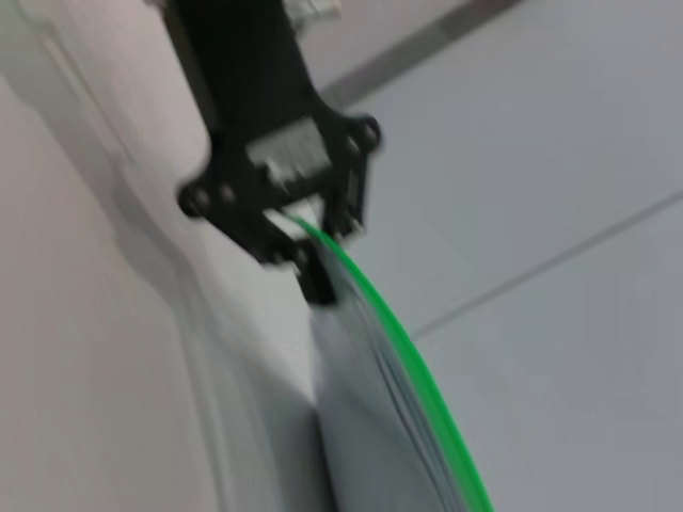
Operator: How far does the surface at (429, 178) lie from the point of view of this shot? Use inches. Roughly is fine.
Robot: From where the picture was taken, the surface at (429, 178) is about 28 in away.
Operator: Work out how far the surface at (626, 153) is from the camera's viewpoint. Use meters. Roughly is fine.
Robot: The surface at (626, 153) has a depth from the camera of 0.60 m.
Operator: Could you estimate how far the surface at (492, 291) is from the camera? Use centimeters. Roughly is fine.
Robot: Along the camera's viewing axis, the surface at (492, 291) is 58 cm out.
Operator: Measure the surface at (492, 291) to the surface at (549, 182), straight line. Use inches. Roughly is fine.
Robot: In the real scene, the surface at (492, 291) and the surface at (549, 182) are separated by 5 in, point to point.
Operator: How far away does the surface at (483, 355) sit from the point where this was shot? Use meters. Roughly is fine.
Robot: From the lens, the surface at (483, 355) is about 0.54 m away.
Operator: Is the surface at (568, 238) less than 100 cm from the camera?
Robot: yes
